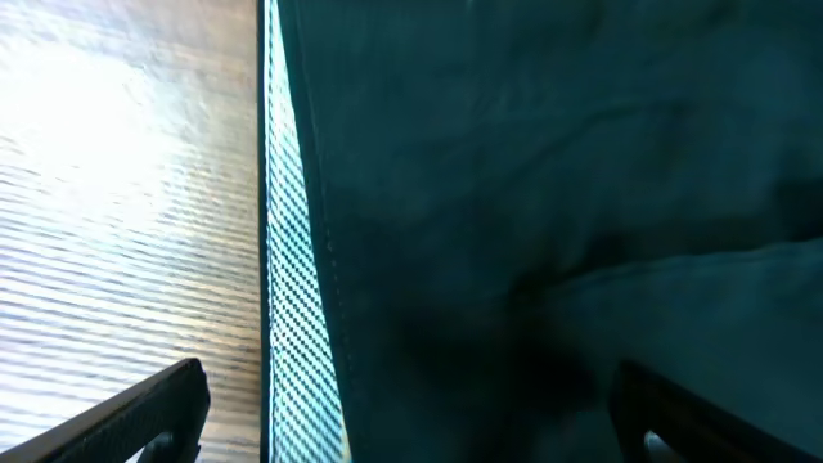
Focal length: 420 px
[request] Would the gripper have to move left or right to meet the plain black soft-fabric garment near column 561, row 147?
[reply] Right.
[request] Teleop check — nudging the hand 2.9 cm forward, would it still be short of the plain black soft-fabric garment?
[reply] Yes
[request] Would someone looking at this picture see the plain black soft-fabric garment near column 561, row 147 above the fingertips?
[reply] Yes.
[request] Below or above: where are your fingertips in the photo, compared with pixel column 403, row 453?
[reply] The fingertips appear above pixel column 403, row 453 in the photo.
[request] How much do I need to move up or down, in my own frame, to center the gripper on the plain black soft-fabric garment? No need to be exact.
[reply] Offset is 4 cm up.
